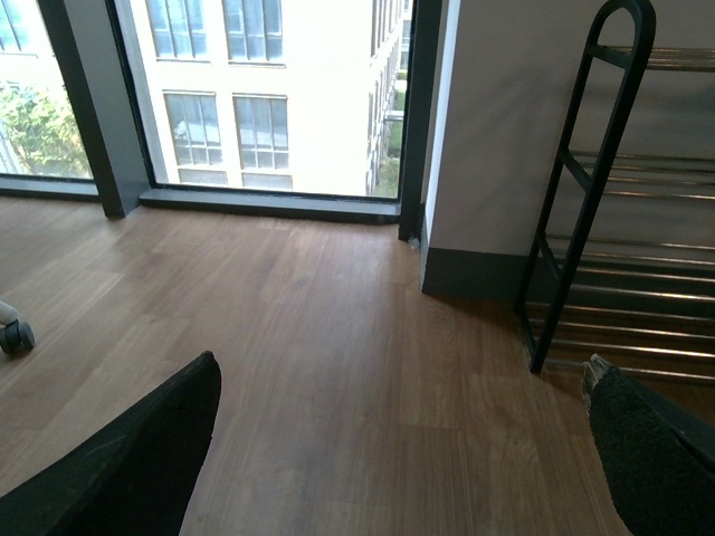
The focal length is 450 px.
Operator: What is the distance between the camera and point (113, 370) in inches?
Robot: 30.2 inches.
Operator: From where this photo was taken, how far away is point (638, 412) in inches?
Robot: 3.1 inches.
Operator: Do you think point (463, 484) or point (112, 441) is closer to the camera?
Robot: Point (112, 441).
